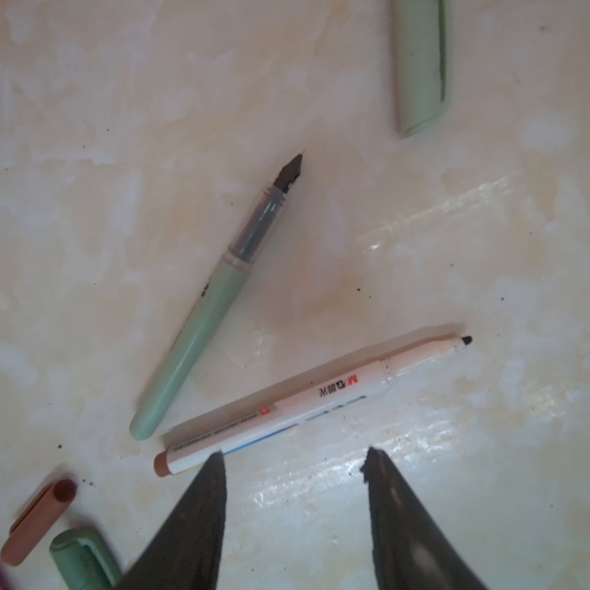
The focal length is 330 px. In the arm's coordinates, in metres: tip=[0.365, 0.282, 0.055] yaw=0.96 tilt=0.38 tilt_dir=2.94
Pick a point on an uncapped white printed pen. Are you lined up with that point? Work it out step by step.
Uncapped white printed pen: at (279, 414)
Going straight down, the gripper lands at: (304, 414)
Offset right in the picture ≈ -0.010 m
Offset up in the picture ≈ -0.001 m
Picture right, in the arm's axes = (cos(yaw), sin(yaw)) = (cos(0.96), sin(0.96)) = (0.574, 0.819)
Picture up, in the arm's axes = (-sin(yaw), cos(yaw)) = (-0.819, 0.574)
Move = offset right × picture right + offset up × picture up = -0.010 × (0.574, 0.819) + (-0.001) × (-0.819, 0.574) = (-0.005, -0.009) m
New position = tip + move = (0.365, 0.282) + (-0.005, -0.009) = (0.360, 0.273) m
Length of the move = √((-0.005)² + (-0.009)²) = 0.010 m
Lined up (within 0.02 m)? 0.010 < 0.02, so yes
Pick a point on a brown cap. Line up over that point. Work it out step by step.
Brown cap: at (38, 524)
Going straight down, the gripper lands at: (304, 414)
Offset right in the picture ≈ -0.117 m
Offset up in the picture ≈ -0.055 m
Picture right, in the arm's axes = (cos(yaw), sin(yaw)) = (cos(0.96), sin(0.96)) = (0.574, 0.819)
Picture up, in the arm's axes = (-sin(yaw), cos(yaw)) = (-0.819, 0.574)
Move = offset right × picture right + offset up × picture up = -0.117 × (0.574, 0.819) + (-0.055) × (-0.819, 0.574) = (-0.022, -0.127) m
New position = tip + move = (0.365, 0.282) + (-0.022, -0.127) = (0.343, 0.155) m
Length of the move = √((-0.022)² + (-0.127)²) = 0.129 m
Lined up to begin with (within 0.02 m)? 0.129 ≥ 0.02, so no
